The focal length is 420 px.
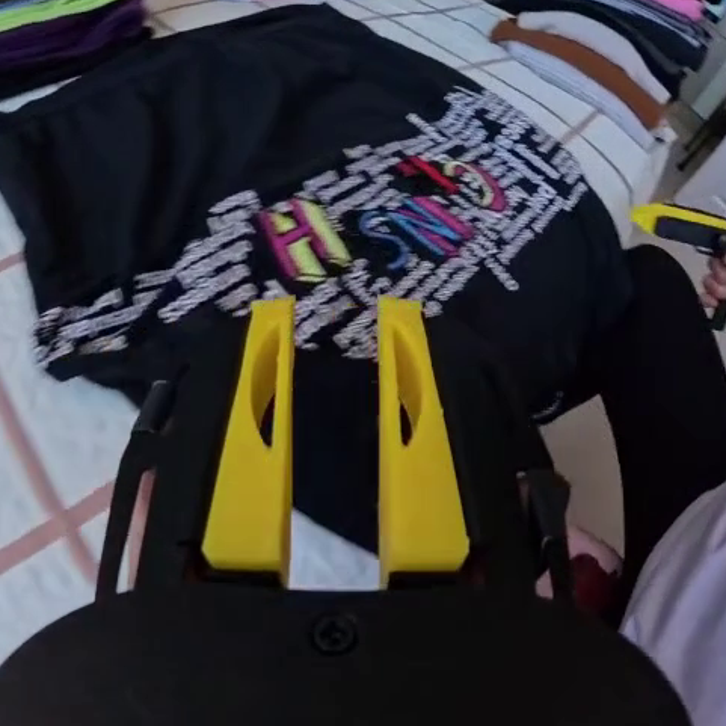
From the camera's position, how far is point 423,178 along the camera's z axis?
445 mm

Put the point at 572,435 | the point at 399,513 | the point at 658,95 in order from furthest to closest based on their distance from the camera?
the point at 572,435 > the point at 658,95 > the point at 399,513

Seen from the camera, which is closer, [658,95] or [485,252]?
[485,252]

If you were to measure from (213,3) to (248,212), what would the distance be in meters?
0.63

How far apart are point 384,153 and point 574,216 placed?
0.27m

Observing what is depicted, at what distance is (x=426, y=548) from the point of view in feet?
0.23

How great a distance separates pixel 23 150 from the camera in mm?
310

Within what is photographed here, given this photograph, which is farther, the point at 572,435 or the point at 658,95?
the point at 572,435

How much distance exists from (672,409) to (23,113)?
95.2 cm

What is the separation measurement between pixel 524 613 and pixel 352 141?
1.558 feet

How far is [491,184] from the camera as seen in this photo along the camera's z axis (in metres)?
0.48

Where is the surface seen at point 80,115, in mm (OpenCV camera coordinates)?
(-329, -284, 366)

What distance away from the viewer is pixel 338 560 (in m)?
0.29

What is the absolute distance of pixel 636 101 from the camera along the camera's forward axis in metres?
0.65

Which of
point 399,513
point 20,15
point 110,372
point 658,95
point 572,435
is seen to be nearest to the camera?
point 399,513

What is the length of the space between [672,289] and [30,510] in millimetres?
822

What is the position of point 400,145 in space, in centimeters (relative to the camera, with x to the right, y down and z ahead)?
(4.9, -25.6, 45.9)

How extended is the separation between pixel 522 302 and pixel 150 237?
0.36 meters

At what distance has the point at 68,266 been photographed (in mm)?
281

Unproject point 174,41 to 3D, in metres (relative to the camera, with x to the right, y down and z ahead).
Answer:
(-0.272, -0.469, 0.462)

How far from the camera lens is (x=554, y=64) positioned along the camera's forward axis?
0.70 metres

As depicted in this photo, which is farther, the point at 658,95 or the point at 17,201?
the point at 658,95

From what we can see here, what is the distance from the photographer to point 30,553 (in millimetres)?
206
